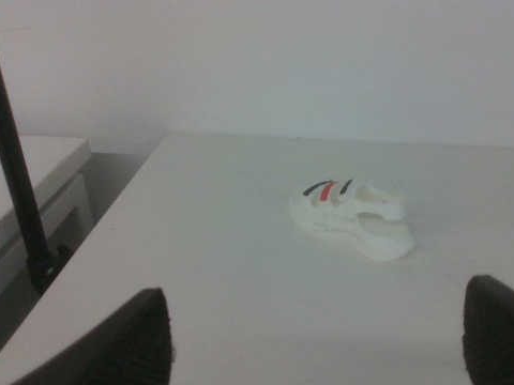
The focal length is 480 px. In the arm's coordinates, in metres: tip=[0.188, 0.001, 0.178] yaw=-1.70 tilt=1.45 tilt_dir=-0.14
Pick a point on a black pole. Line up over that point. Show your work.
Black pole: at (11, 151)
Going straight down, the gripper lands: below the picture
Error right in the picture ≈ -0.237 m
Error up in the picture ≈ 0.279 m
Picture right, in the arm's axes = (cos(yaw), sin(yaw)) = (cos(-1.70), sin(-1.70)) = (-0.129, -0.992)
Picture up, in the arm's axes = (-sin(yaw), cos(yaw)) = (0.992, -0.129)
Move = error right · picture right + error up · picture up = -0.237 · (-0.129, -0.992) + 0.279 · (0.992, -0.129) = (0.307, 0.199) m
Target = tip + move = (0.188, 0.001) + (0.307, 0.199) = (0.495, 0.200) m
Distance to move = √(0.307² + 0.199²) = 0.366 m
Lined up before moving (within 0.02 m)? 0.366 ≥ 0.02, so no
